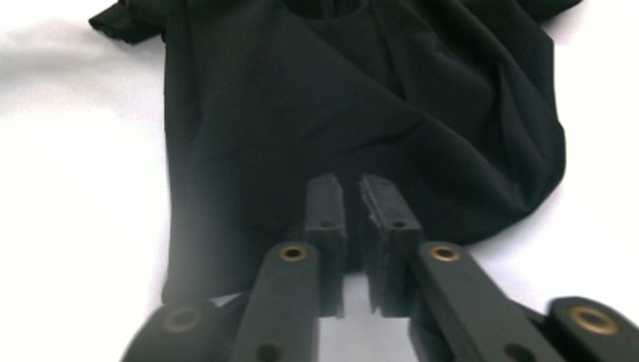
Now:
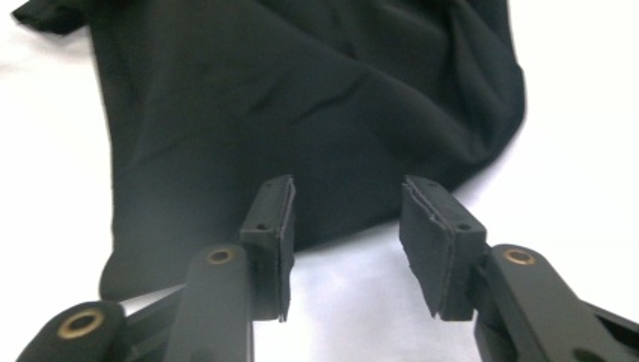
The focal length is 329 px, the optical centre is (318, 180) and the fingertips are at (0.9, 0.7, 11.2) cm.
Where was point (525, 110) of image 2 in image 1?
[564, 168]
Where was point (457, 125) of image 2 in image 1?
[499, 175]
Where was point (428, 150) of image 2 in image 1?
[471, 195]
